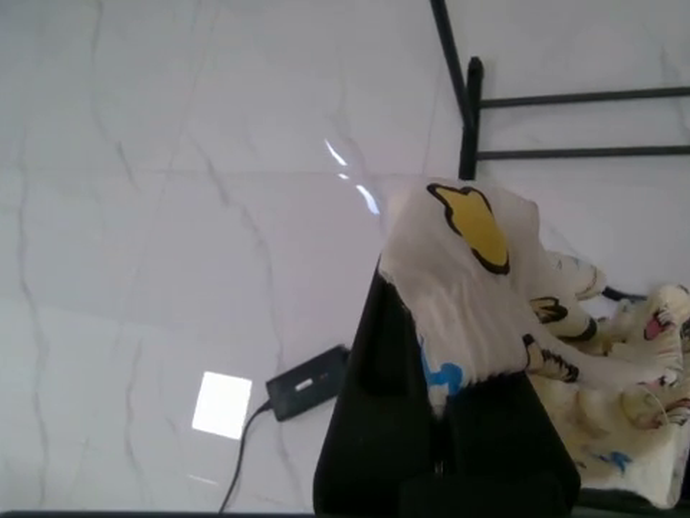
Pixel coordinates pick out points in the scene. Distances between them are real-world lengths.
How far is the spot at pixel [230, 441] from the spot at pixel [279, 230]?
~52.7 cm

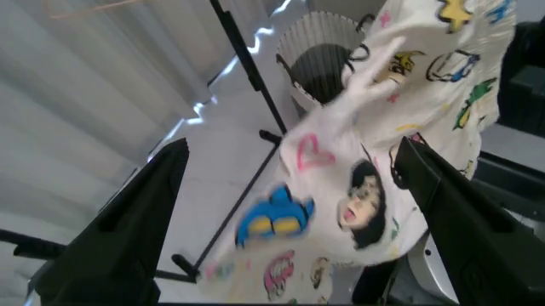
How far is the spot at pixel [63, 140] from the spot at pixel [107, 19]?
~57.4 cm

